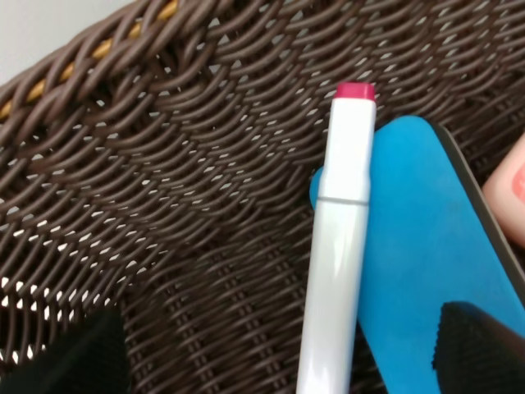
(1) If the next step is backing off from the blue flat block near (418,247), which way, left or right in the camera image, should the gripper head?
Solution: left
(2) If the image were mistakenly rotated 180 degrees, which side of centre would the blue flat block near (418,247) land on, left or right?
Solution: left
